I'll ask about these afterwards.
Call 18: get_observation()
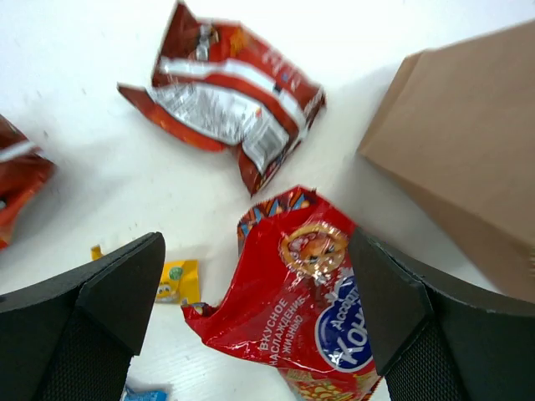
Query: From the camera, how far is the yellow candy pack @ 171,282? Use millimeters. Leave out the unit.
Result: 352
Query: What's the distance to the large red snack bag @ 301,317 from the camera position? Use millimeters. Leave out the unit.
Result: 295
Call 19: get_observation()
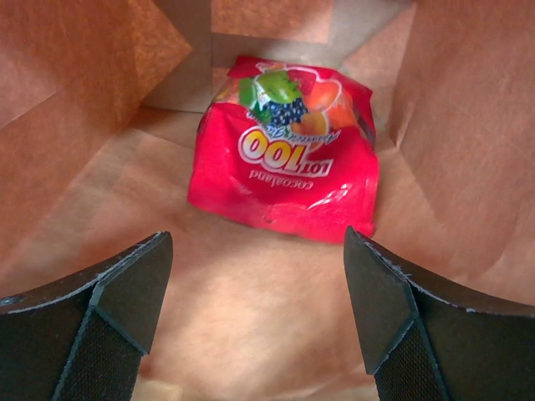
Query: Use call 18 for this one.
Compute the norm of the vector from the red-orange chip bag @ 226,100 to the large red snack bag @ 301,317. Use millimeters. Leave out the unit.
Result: 229
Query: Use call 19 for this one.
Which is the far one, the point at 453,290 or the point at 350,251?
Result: point at 350,251
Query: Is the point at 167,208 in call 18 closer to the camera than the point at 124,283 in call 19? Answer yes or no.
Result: no
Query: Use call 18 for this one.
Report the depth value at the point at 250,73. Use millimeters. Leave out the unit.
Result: 345
